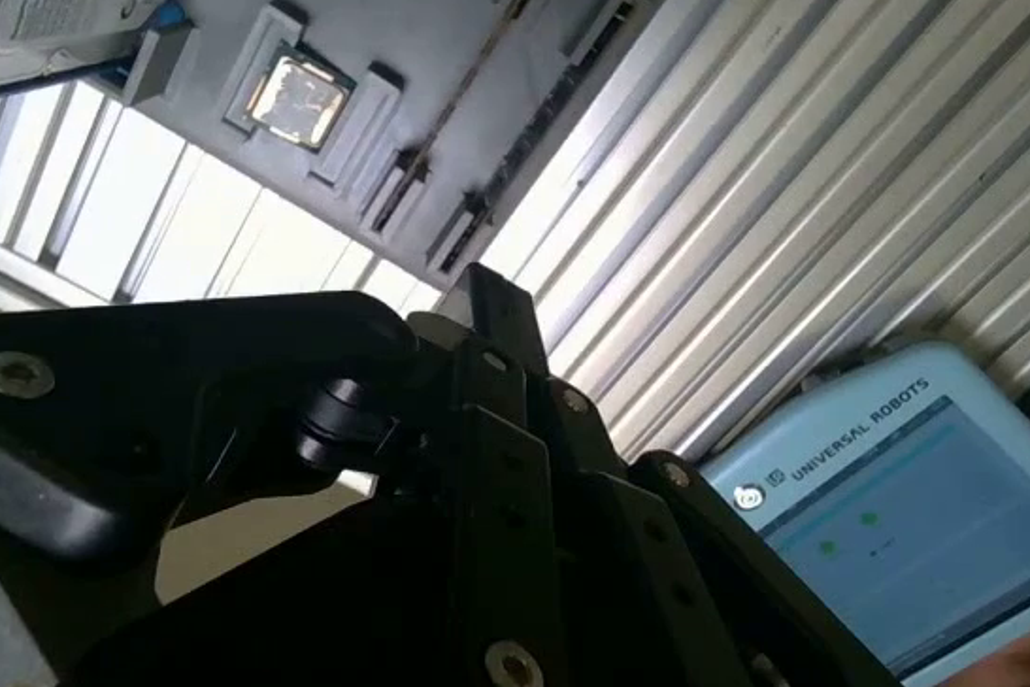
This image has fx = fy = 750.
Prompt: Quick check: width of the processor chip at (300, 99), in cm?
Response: 3.3 cm

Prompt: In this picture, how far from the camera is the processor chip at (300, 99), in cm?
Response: 31.8 cm

